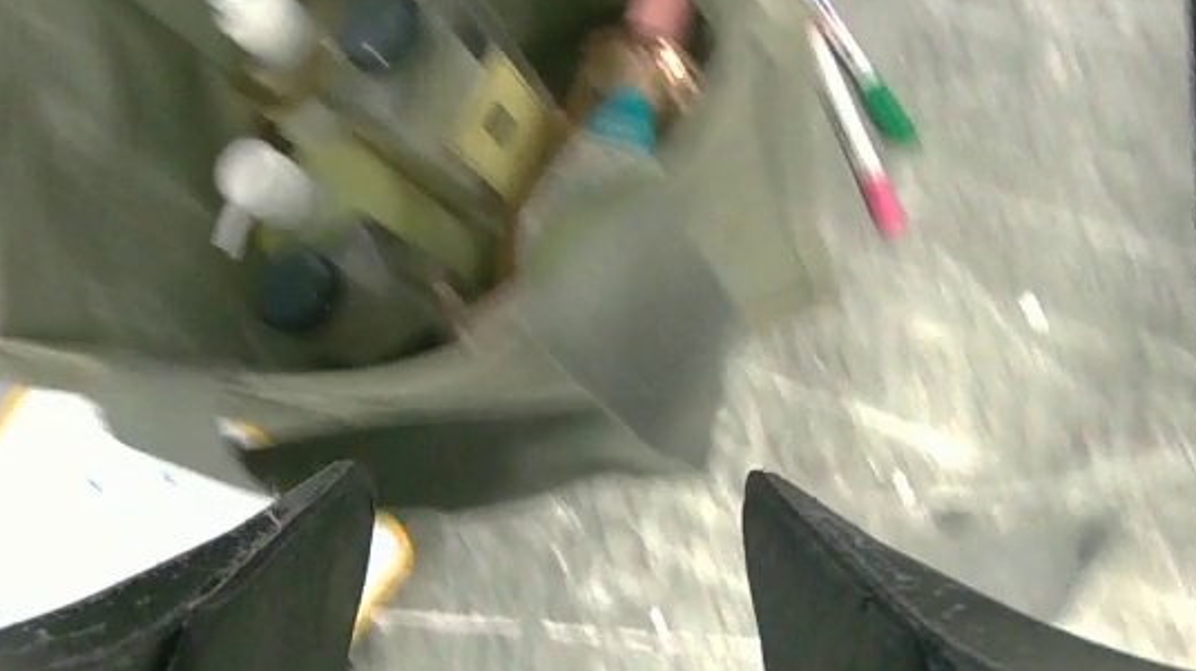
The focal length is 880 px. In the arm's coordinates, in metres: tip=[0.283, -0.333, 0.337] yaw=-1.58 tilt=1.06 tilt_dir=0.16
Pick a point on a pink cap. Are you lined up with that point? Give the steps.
Pink cap: pixel (659, 10)
Where the gripper would land if it went straight down: (763, 515)
Offset right in the image ~ -0.038 m
Offset up in the image ~ 0.262 m
Image right, in the arm's axes = (cos(yaw), sin(yaw)) = (cos(-1.58), sin(-1.58)) = (-0.009, -1.000)
Image up, in the arm's axes = (-sin(yaw), cos(yaw)) = (1.000, -0.009)
Move = offset right * image right + offset up * image up = -0.038 * (-0.009, -1.000) + 0.262 * (1.000, -0.009) = (0.262, 0.036) m
New position = tip + move = (0.283, -0.333) + (0.262, 0.036) = (0.545, -0.297) m
Distance to move = sqrt(0.262**2 + 0.036**2) = 0.264 m
Lined up (within 0.02 m)? 0.264 >= 0.02, so no
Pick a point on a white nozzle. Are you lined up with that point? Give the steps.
White nozzle: pixel (257, 14)
Where the gripper would land if it went straight down: (763, 515)
Offset right in the image ~ -0.180 m
Offset up in the image ~ 0.203 m
Image right, in the arm's axes = (cos(yaw), sin(yaw)) = (cos(-1.58), sin(-1.58)) = (-0.009, -1.000)
Image up, in the arm's axes = (-sin(yaw), cos(yaw)) = (1.000, -0.009)
Move = offset right * image right + offset up * image up = -0.180 * (-0.009, -1.000) + 0.203 * (1.000, -0.009) = (0.205, 0.178) m
New position = tip + move = (0.283, -0.333) + (0.205, 0.178) = (0.488, -0.155) m
Distance to move = sqrt(0.205**2 + 0.178**2) = 0.271 m
Lined up (within 0.02 m)? 0.271 >= 0.02, so no
